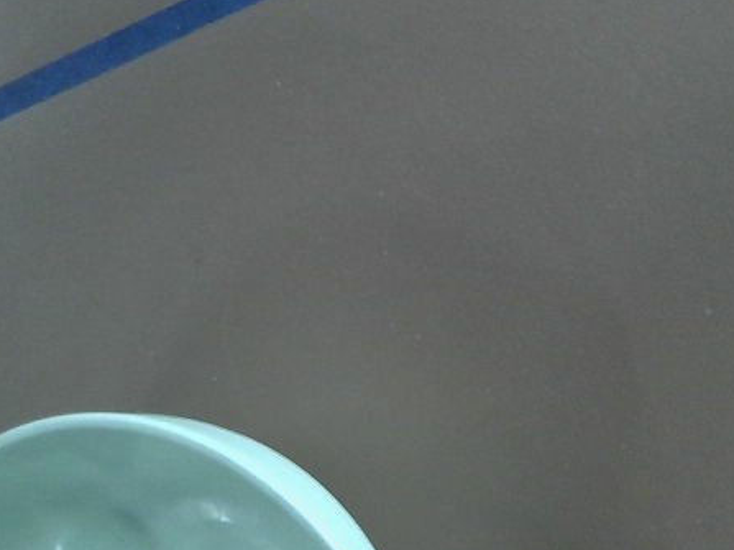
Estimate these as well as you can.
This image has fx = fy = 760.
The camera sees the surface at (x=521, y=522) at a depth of 19.3 cm.
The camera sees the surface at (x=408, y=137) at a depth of 19.8 cm.
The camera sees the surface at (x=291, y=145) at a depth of 20.7 cm.
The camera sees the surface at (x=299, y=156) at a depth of 20.6 cm.
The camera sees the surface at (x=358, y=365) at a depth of 20.3 cm.
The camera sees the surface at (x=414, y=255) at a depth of 19.9 cm.
